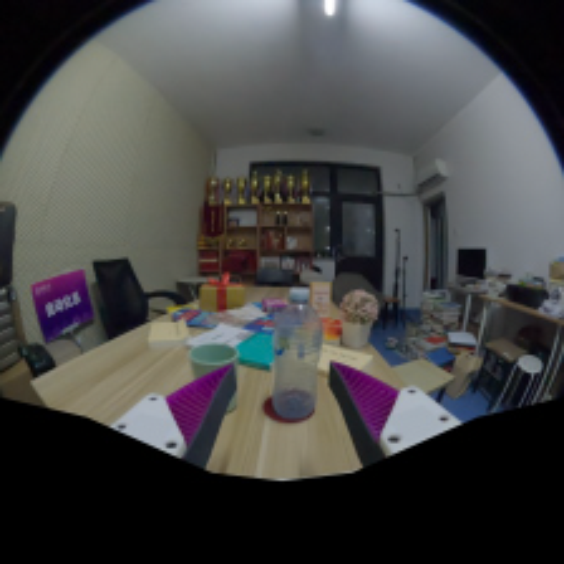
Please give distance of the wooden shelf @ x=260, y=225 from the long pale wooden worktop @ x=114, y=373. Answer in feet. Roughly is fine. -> ~10 feet.
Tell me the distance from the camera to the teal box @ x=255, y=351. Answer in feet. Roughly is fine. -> ~2 feet.
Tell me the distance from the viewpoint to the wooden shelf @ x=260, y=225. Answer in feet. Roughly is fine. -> ~11 feet.
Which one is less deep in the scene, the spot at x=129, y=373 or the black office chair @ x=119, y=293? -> The spot at x=129, y=373.
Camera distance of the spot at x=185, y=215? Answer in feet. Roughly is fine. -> ~9 feet.
